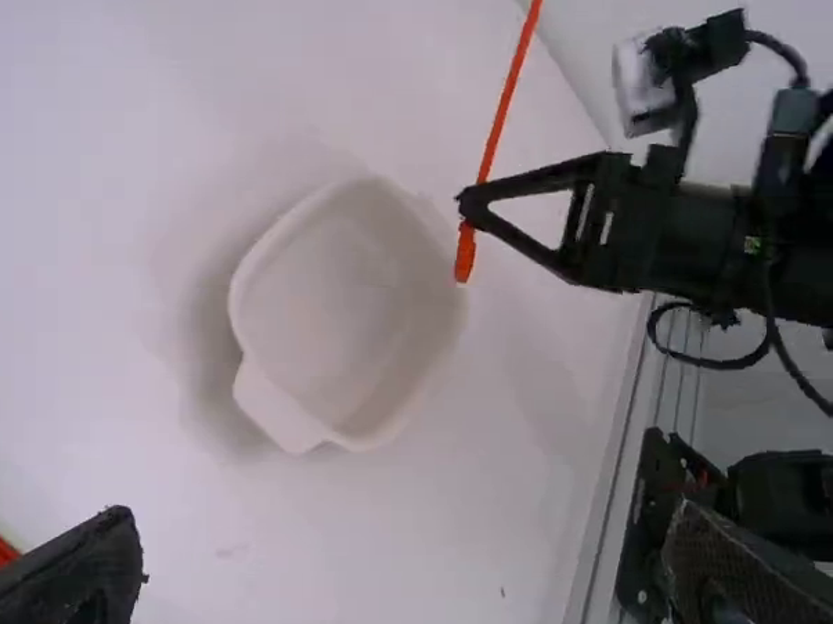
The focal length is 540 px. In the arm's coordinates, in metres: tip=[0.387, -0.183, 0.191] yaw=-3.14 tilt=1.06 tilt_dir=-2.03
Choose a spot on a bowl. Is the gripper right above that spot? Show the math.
Bowl: at (342, 318)
Where the gripper would land: (113, 567)
Gap right in the image ≈ 0.118 m
Gap up in the image ≈ 0.169 m
Image right, in the arm's axes = (cos(yaw), sin(yaw)) = (cos(-3.14), sin(-3.14)) = (-1.000, -0.002)
Image up, in the arm's axes = (-sin(yaw), cos(yaw)) = (0.002, -1.000)
Move = gap right · image right + gap up · image up = 0.118 · (-1.000, -0.002) + 0.169 · (0.002, -1.000) = (-0.118, -0.169) m
Target = tip + move = (0.387, -0.183) + (-0.118, -0.169) = (0.269, -0.352) m
Length of the move = √((-0.118)² + (-0.169)²) = 0.206 m
Lined up (within 0.02 m)? 0.206 ≥ 0.02, so no
